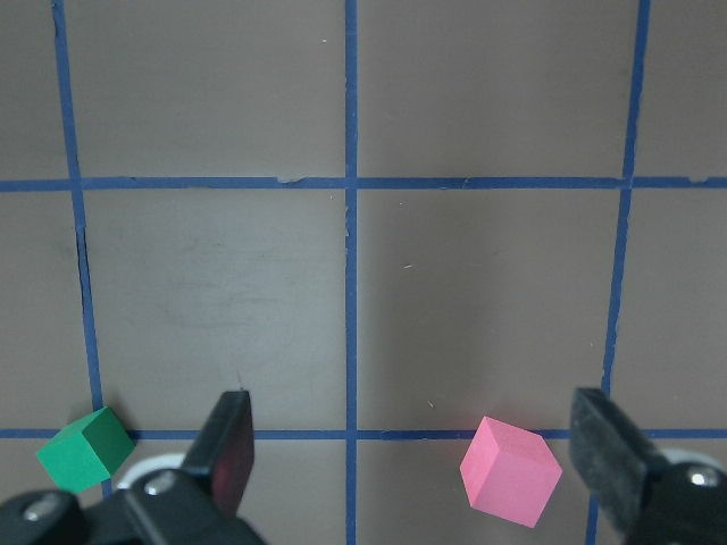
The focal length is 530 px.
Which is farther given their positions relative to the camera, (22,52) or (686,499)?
(22,52)

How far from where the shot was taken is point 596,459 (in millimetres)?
126

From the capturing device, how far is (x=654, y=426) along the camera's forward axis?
1.655 feet

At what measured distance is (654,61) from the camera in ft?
1.442

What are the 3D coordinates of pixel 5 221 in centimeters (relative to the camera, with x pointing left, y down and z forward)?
(32.1, -4.3, 46.3)

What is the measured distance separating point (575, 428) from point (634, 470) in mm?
33

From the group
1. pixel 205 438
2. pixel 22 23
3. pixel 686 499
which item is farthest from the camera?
pixel 22 23

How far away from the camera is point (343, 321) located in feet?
1.583

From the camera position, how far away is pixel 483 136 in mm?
450

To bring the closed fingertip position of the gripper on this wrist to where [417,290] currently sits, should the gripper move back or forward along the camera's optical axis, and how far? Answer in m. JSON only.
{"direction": "forward", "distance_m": 0.318}

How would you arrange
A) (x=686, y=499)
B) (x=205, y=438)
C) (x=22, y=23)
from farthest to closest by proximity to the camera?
(x=22, y=23), (x=205, y=438), (x=686, y=499)

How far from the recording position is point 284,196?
46.0 centimetres

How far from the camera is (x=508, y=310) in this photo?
1.578ft

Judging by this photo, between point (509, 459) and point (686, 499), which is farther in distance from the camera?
point (509, 459)

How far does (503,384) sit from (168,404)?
1.030 feet

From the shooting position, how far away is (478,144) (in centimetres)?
45.2

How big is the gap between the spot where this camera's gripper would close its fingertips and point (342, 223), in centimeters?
31.8

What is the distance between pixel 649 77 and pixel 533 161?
0.380 ft

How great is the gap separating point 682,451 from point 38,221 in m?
0.630

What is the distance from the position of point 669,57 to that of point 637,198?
117 millimetres

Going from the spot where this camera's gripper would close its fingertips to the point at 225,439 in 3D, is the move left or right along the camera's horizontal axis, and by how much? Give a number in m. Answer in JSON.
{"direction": "left", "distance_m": 0.045}

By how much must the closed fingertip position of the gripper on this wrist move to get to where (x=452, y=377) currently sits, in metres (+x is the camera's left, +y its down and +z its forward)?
(-0.063, 0.061, 0.334)

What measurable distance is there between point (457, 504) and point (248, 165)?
377 millimetres

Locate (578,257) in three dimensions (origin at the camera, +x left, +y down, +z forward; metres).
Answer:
(-0.183, -0.012, 0.472)

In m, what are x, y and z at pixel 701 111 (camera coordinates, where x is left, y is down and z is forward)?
(-0.278, -0.135, 0.448)

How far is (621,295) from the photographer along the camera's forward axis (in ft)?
1.571
